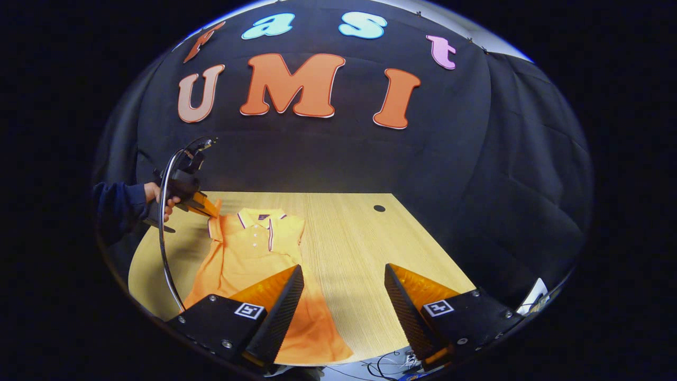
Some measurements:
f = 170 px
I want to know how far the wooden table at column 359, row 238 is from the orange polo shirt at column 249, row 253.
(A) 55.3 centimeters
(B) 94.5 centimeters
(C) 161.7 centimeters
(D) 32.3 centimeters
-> D
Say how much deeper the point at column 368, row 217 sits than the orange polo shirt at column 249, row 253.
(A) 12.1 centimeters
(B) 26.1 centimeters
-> B
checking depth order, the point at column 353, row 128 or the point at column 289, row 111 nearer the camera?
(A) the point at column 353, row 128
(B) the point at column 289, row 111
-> B
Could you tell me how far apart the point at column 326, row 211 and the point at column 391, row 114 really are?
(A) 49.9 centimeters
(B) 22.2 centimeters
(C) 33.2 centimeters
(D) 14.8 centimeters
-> A
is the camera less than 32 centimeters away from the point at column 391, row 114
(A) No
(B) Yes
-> A
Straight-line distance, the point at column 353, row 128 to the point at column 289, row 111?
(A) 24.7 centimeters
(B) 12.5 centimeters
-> A
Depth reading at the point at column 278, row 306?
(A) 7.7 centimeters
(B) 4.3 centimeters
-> A
